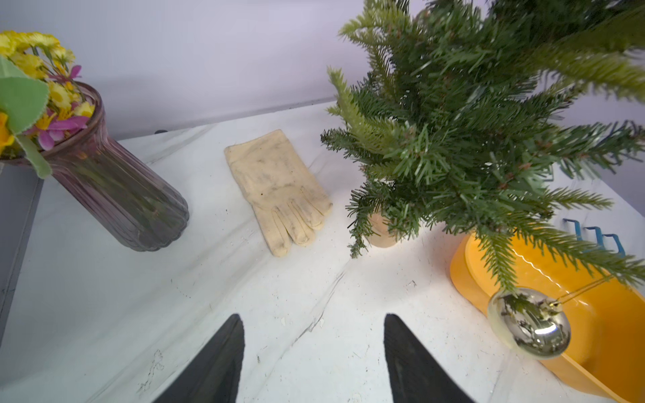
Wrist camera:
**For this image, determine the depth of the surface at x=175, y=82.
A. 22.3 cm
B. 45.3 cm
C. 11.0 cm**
B

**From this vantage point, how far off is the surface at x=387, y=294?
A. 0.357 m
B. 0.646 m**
A

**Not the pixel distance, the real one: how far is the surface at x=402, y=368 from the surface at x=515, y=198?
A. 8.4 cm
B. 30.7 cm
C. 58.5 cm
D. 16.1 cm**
D

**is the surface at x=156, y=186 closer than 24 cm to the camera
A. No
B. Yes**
A

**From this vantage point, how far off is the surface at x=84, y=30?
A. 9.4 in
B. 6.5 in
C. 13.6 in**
C

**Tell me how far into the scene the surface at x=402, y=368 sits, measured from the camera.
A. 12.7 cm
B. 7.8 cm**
B

